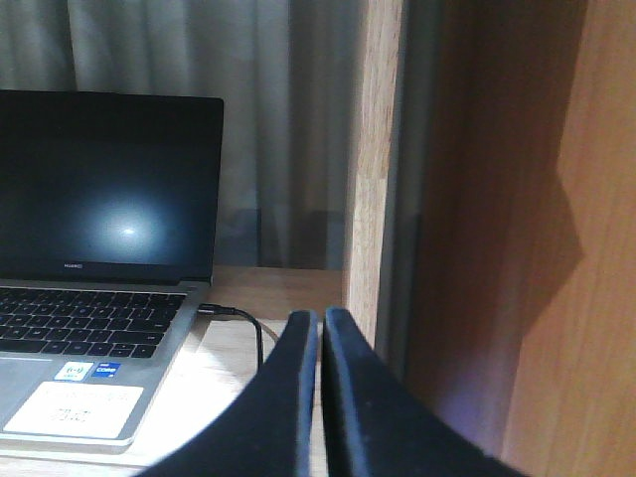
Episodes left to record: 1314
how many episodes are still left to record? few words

1314 episodes left

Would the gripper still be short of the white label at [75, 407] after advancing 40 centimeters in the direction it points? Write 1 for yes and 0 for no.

0

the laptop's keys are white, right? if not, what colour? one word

Black

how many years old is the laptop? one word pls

Unknown

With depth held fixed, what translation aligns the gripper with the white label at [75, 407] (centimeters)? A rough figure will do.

left by 17; down by 18

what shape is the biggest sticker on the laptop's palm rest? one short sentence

It's a rectangle.

